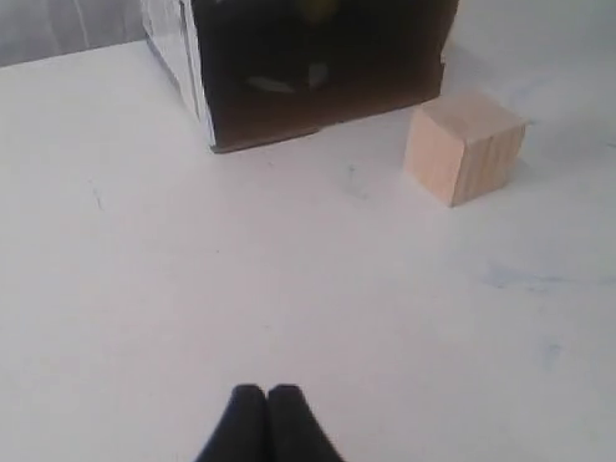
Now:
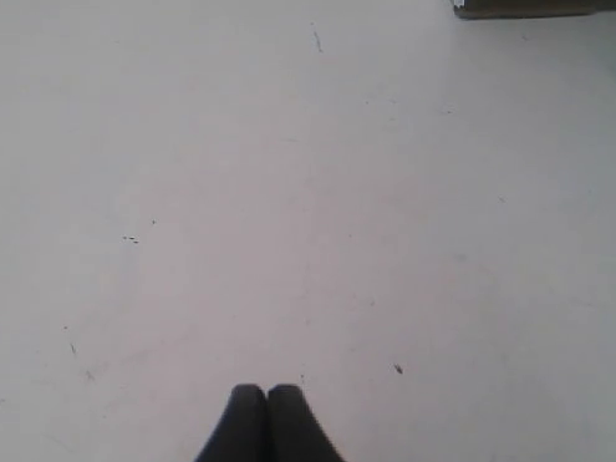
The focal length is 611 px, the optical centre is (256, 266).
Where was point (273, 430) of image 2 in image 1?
on the gripper
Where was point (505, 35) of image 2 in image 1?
[254, 163]
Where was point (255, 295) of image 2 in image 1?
out of view
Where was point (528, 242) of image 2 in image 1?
[286, 367]
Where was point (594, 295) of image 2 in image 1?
[337, 404]
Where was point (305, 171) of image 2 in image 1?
[103, 341]
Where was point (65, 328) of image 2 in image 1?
out of view
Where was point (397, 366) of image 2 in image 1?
out of view
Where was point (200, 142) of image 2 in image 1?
[4, 333]
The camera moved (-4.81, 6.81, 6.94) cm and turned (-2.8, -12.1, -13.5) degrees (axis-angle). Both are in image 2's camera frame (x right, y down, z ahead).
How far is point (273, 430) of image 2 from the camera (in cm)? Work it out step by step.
Match in image 1: it moves with the camera, so can't triangulate
Depth by eye ≈ 9.6 cm
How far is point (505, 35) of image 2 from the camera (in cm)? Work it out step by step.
Match in image 1: (254, 163)
Lens distortion: small
Corrected for the turn = (254, 163) rotated by (2.8, 12.1, 13.5) degrees = (413, 147)
Shift in y = 147 - 35 = 112 px
Pixels from centre = 147 - 266 = -119 px
Depth = (focal length · move down - pixels from centre · move ahead) / shift = (611 · 6.81 - (-119) · 6.94) / 112 = (4160.91 - (-825.86)) / 112 = 4986.77 / 112 = 44.5 cm
